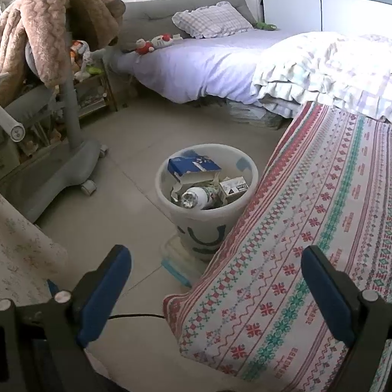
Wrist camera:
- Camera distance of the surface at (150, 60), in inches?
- About 44.4 inches.
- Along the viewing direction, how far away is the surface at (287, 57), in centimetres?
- About 50.4 centimetres.
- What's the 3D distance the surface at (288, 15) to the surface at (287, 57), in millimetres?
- About 2235 millimetres.
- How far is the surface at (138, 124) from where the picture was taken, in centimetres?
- About 126.3 centimetres.
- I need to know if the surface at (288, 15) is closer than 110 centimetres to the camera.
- Nope.
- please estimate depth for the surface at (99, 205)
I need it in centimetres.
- About 80.5 centimetres.
